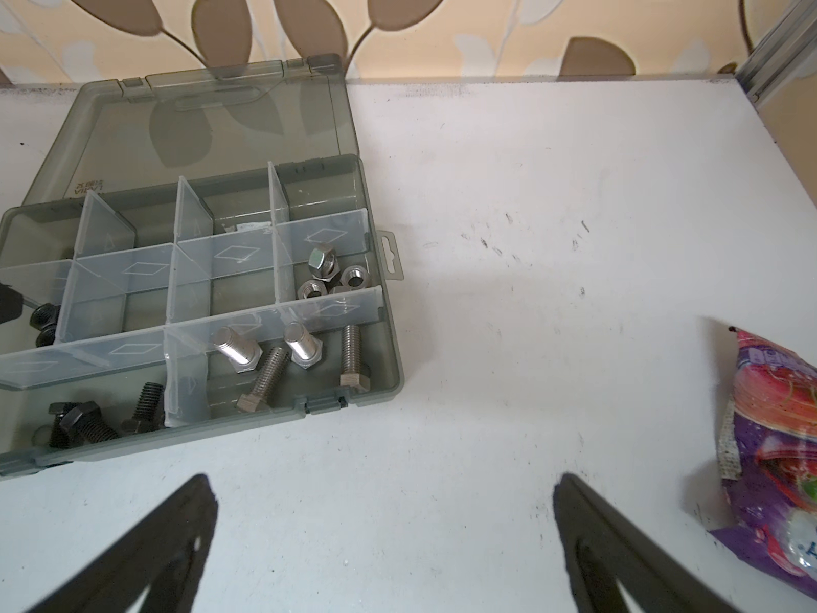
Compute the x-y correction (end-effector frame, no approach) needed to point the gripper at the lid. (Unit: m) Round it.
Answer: Left: 0.21 m, then up: 0.08 m
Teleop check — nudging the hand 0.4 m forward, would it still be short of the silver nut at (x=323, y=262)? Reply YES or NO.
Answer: NO
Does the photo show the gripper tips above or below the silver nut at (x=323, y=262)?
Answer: Below
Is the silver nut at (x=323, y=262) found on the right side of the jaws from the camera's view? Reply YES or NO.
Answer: NO
